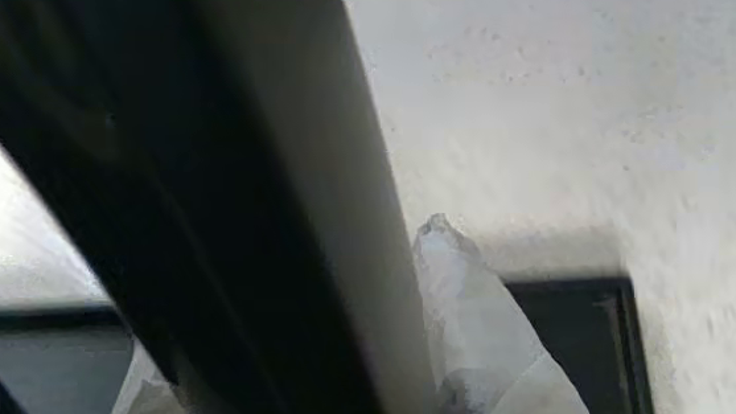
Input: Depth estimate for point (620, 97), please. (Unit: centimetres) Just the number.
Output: 37.2
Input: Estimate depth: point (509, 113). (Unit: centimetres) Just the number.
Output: 37.5
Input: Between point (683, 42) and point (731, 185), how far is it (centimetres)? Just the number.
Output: 7.9
